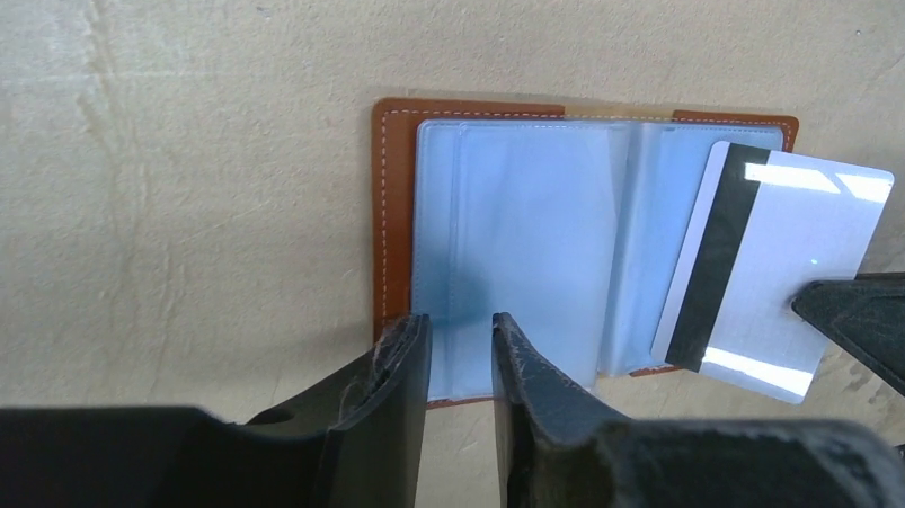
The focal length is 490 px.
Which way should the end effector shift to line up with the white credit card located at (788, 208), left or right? right
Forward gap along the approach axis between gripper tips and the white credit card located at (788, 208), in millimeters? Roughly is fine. about 36 mm
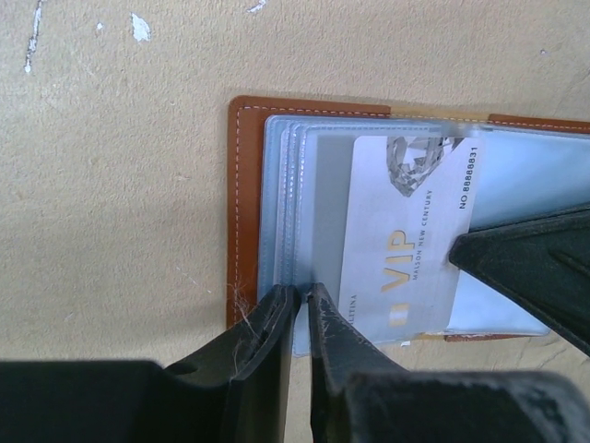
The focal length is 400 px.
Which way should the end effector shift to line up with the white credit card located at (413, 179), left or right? right
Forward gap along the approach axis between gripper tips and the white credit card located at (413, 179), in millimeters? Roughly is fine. about 30 mm
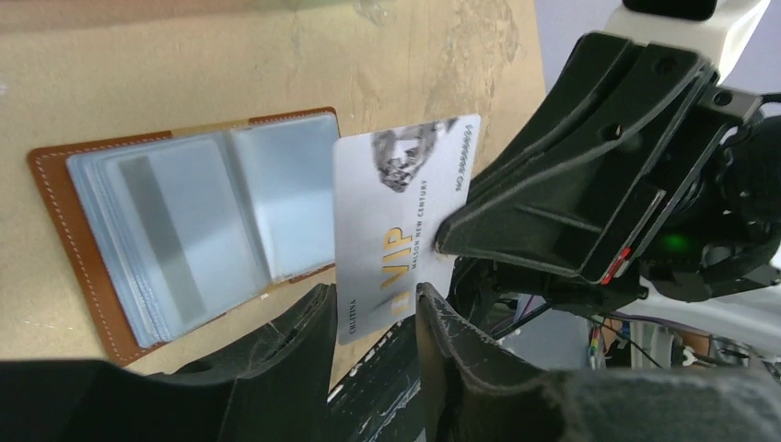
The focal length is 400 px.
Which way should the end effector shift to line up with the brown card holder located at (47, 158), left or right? left
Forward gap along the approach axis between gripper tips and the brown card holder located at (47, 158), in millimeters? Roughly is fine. about 48 mm
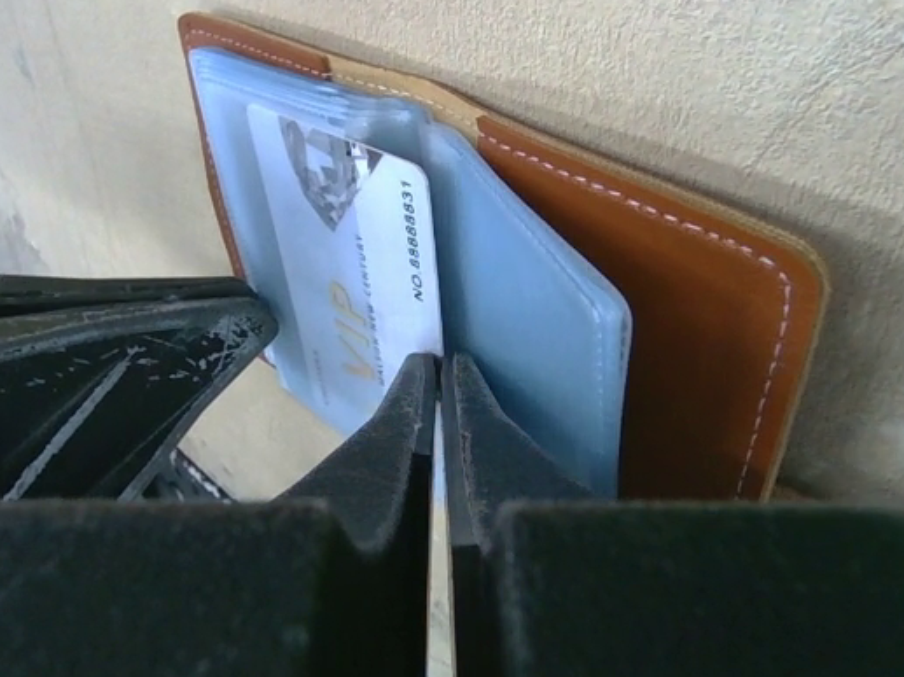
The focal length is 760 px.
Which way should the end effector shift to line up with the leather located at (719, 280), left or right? right
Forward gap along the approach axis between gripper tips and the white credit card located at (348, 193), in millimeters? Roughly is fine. about 25 mm
